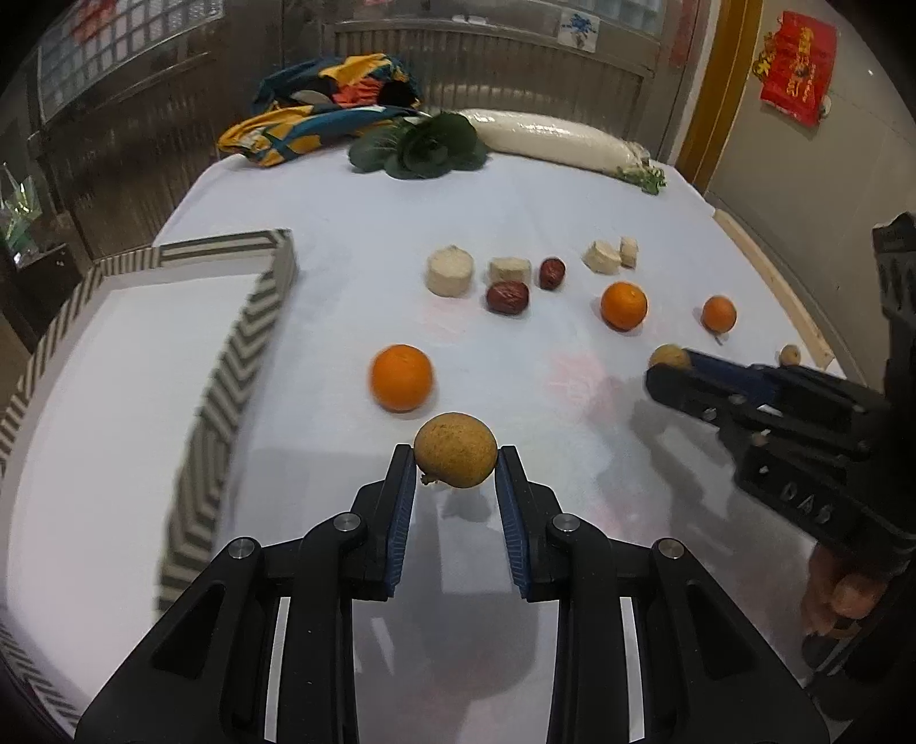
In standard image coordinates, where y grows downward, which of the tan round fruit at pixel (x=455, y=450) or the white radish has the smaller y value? the white radish
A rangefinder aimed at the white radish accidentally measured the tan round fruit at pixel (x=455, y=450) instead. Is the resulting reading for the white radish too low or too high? too low
